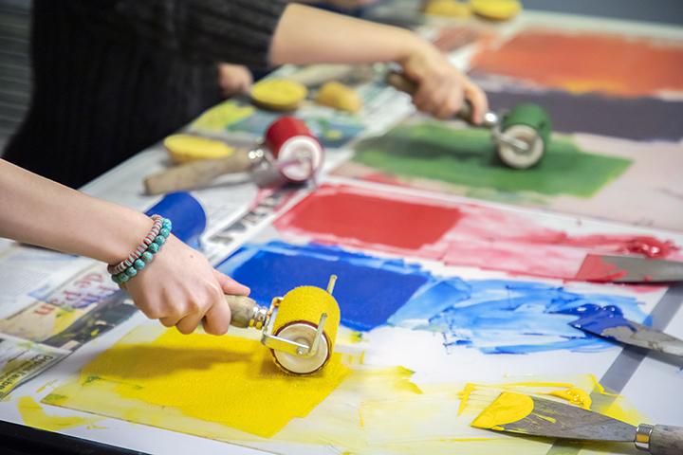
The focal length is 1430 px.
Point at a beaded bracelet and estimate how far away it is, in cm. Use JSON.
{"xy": [142, 251], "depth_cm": 117.9}
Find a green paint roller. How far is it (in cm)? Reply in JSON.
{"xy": [506, 128], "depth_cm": 162.0}
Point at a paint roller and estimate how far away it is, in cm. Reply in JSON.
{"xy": [269, 153], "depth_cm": 156.8}
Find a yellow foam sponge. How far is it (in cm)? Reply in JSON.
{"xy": [195, 148], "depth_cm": 158.6}
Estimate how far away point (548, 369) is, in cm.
125.4
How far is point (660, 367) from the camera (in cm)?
125.7
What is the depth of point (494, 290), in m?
1.36
